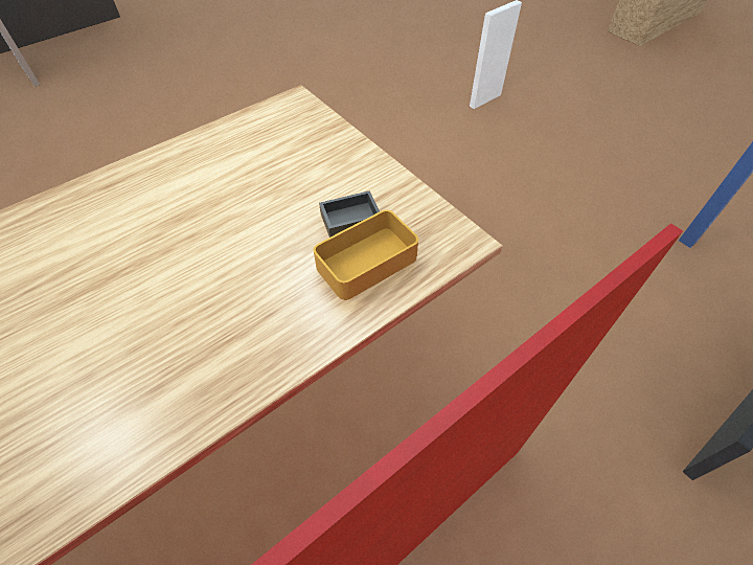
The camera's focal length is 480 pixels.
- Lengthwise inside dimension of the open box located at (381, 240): 18.4 cm
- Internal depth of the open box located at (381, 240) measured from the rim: 5.3 cm
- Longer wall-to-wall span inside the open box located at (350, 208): 10.4 cm
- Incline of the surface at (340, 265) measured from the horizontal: 0°
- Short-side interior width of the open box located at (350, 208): 6.8 cm
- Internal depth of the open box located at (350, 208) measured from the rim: 2.9 cm
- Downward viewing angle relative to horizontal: 53°
